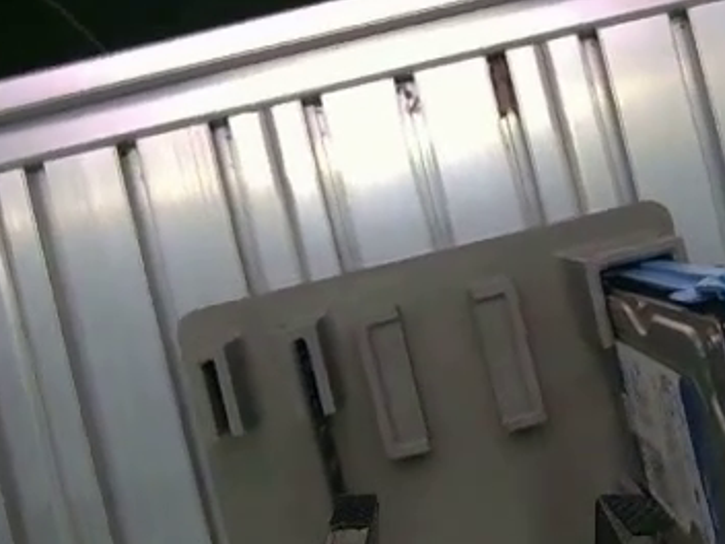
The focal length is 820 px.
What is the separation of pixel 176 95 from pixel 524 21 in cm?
14.8

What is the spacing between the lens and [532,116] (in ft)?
1.089

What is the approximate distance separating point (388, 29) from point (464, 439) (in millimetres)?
172

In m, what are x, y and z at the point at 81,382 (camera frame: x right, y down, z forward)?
(-0.115, 0.045, 0.353)

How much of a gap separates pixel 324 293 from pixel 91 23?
37.81 inches

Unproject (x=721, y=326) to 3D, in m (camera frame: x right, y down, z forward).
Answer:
(0.082, 0.013, 0.181)

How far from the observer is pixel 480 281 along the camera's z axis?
1.069ft

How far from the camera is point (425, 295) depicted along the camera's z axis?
33.0cm

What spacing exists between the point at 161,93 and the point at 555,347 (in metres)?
0.193

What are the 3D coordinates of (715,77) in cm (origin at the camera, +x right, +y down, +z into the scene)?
(14.8, -8.1, 32.6)

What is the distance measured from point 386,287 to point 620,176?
4.26 inches

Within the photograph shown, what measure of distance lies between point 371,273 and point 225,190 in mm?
72

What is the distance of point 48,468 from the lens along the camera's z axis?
1.163 ft

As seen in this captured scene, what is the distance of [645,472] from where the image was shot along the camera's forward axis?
0.307 meters

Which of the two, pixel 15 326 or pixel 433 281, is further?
pixel 15 326

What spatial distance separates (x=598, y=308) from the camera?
29.0cm

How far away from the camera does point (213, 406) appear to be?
318mm

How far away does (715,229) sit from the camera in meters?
0.328

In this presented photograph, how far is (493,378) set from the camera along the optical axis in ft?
1.060
